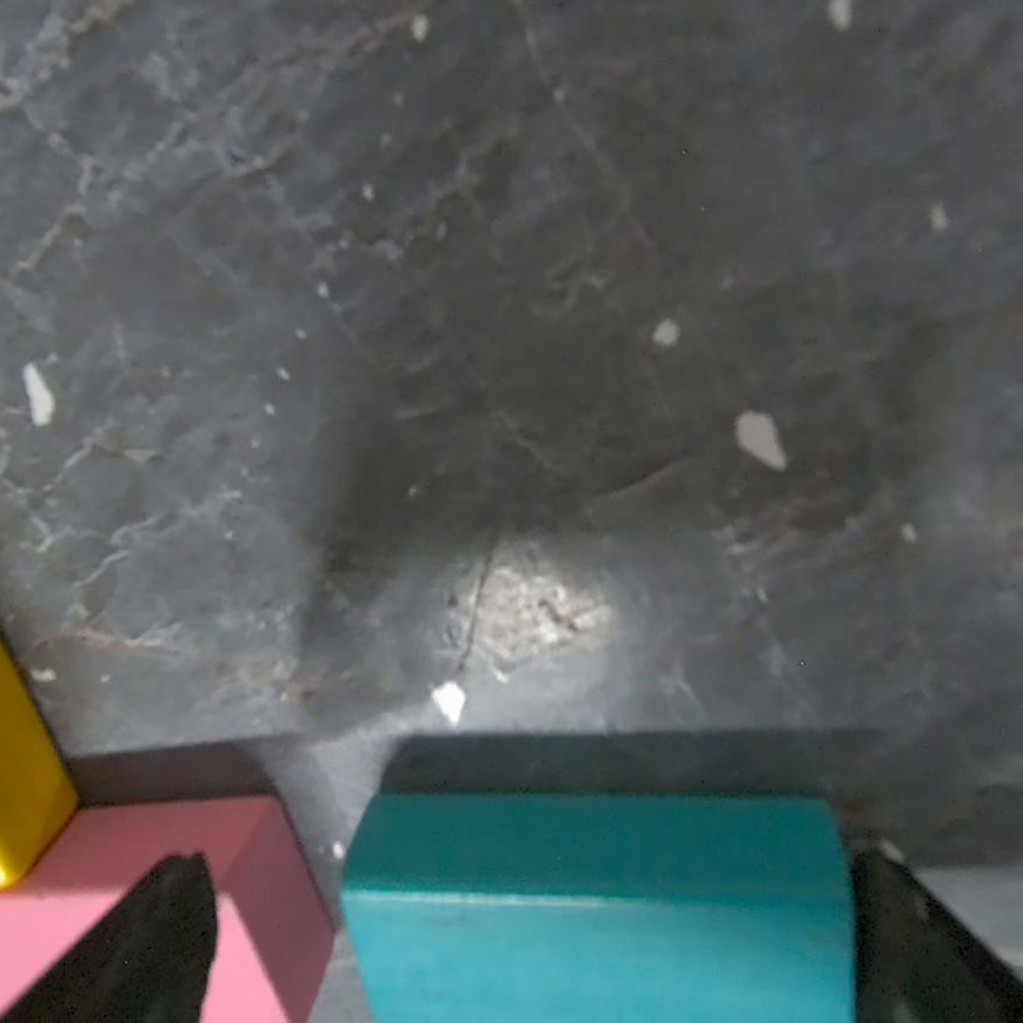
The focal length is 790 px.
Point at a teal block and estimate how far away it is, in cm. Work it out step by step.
Location: (584, 932)
Opposite edges: (352, 935), (853, 941)
Size in the image = sqrt((853 - 352)^2 + (941 - 935)^2) = 501 px
True size: about 6.1 cm
Distance from the camera = focal length * true size / size in the image = 790 * 6.1 / 501 = 9.6 cm
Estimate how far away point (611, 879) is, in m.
0.093
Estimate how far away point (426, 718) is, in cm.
10.4
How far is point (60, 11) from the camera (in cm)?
7.9
